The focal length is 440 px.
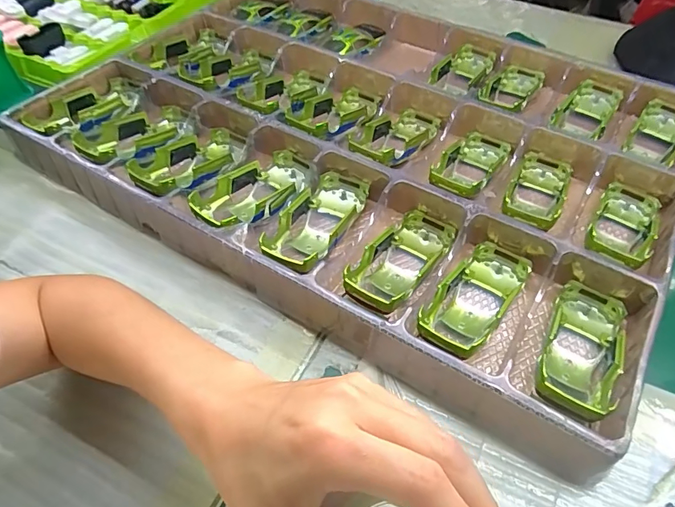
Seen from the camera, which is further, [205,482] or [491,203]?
[491,203]

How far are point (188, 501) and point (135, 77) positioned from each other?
48.4cm

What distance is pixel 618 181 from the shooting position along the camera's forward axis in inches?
17.47

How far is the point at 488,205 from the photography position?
0.399 meters

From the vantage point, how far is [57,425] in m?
0.334

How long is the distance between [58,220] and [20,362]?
20.9 centimetres

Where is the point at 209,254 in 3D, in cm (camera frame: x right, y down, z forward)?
(-11.2, 0.1, 40.1)

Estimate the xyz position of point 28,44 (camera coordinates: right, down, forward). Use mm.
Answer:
(-411, -278, 636)

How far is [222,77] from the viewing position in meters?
0.594

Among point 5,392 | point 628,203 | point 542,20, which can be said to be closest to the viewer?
point 5,392

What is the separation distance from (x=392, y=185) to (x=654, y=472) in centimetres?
30.3

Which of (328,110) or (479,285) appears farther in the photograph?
(328,110)

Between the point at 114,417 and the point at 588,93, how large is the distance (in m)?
0.608

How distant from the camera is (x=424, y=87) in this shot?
1.724ft

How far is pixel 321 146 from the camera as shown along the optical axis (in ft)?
1.487

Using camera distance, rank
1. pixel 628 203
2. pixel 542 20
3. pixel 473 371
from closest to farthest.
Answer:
pixel 473 371 → pixel 628 203 → pixel 542 20

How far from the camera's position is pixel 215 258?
1.319 ft

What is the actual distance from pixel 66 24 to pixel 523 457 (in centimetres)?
81.0

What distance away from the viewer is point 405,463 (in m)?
0.143

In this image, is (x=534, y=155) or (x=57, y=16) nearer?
(x=534, y=155)

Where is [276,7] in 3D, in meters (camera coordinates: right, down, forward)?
(-0.090, -0.373, 0.698)

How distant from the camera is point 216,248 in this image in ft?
1.274

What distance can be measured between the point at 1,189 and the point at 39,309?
0.275 m
